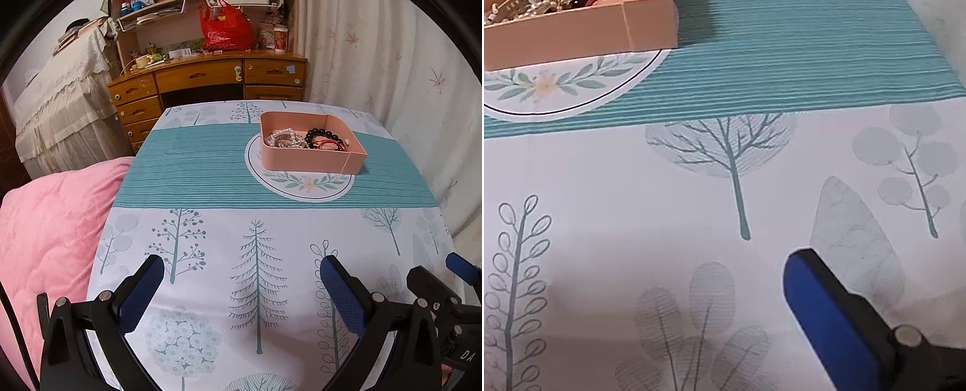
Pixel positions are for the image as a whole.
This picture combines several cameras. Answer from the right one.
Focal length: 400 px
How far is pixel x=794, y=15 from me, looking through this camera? 12.3 in
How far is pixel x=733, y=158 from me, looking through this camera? 9.5 in
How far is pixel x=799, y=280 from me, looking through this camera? 4.3 in
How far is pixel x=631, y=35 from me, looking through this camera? 10.6 in
